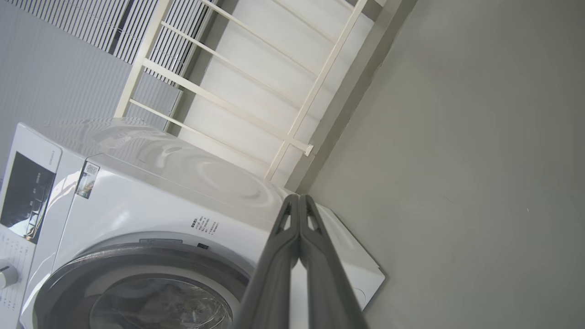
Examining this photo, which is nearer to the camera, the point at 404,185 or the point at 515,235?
the point at 515,235

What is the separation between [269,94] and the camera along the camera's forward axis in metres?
1.165

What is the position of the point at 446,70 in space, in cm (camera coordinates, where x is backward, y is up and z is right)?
(-67.3, 28.5, 46.7)

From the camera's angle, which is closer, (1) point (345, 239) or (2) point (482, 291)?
(2) point (482, 291)

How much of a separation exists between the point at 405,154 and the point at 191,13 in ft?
3.376

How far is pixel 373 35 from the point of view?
1.141 meters

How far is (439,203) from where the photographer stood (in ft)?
1.711

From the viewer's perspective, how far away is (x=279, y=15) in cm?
107.1

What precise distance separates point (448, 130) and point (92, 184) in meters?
0.772

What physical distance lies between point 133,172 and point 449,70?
0.843 metres

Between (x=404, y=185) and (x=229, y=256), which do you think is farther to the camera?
(x=404, y=185)

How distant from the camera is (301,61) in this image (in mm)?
1138

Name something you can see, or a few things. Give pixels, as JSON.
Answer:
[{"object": "control panel", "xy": [25, 196]}]

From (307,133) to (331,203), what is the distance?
0.487 metres

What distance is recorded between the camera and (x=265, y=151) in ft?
4.063

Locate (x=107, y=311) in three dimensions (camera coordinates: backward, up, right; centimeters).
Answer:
(-44.9, -30.2, -37.8)

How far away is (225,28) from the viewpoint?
1048mm

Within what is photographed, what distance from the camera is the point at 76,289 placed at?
383 mm
